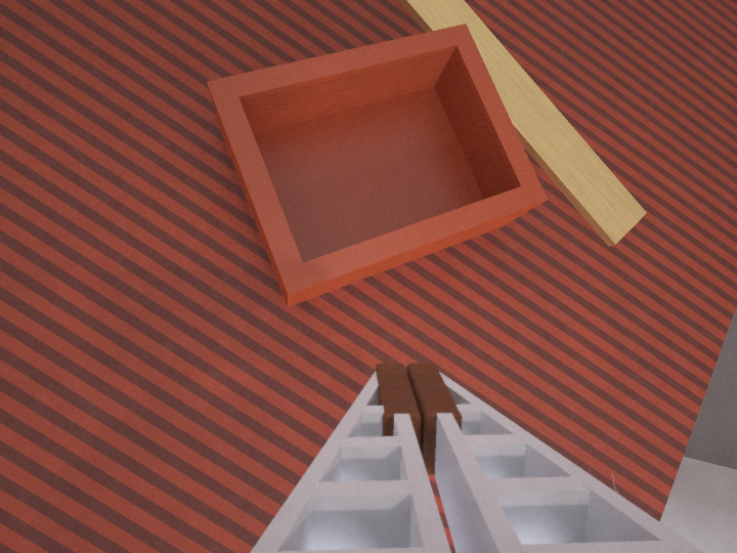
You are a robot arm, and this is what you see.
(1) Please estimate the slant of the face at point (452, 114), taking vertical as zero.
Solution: Approximately 1 degree
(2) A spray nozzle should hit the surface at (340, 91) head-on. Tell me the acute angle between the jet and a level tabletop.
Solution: Approximately 0 degrees
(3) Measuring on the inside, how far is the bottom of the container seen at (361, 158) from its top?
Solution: Approximately 2.9 cm
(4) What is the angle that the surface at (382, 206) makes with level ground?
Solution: Approximately 0 degrees
